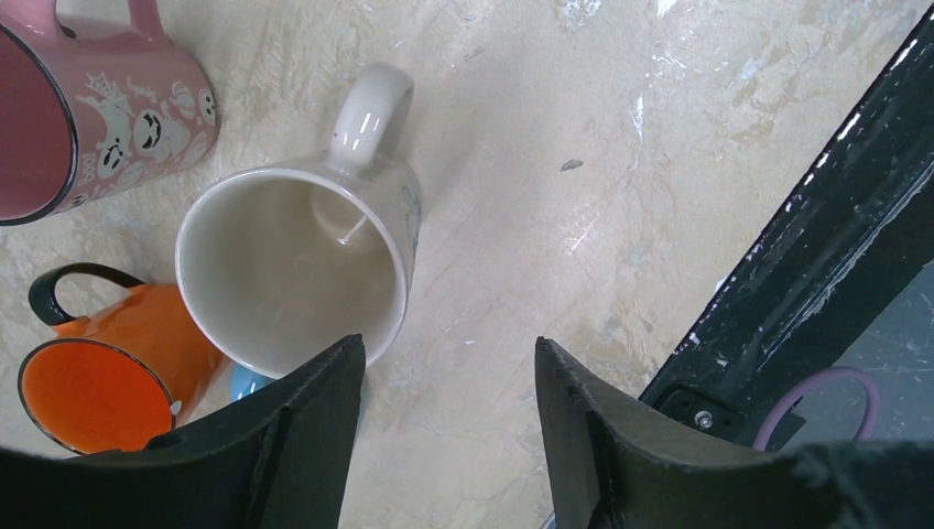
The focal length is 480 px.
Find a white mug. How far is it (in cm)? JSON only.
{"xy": [258, 243], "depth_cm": 21.2}
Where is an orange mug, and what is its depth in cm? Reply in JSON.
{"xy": [115, 380], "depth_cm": 28.1}
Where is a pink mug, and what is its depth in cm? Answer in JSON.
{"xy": [108, 112], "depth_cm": 20.1}
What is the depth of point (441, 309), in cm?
34.5
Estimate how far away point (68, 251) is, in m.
0.329
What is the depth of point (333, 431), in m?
0.113
